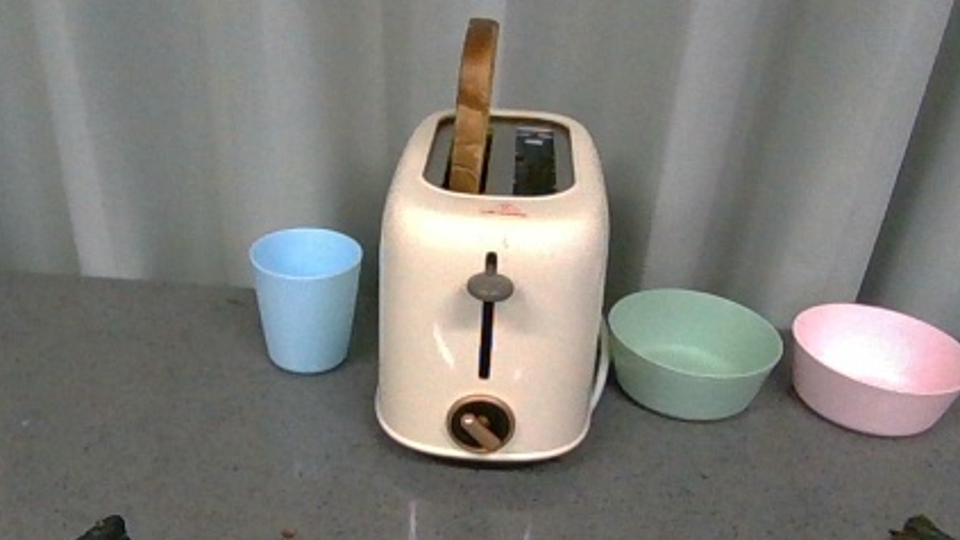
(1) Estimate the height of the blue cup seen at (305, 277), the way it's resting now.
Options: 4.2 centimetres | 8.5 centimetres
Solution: 8.5 centimetres
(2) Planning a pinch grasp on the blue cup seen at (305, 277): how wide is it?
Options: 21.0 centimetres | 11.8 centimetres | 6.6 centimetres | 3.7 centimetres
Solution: 6.6 centimetres
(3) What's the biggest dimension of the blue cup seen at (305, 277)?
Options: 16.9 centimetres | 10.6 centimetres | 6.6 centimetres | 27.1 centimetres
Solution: 10.6 centimetres
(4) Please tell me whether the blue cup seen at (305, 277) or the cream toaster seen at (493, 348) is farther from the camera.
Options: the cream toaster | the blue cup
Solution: the blue cup
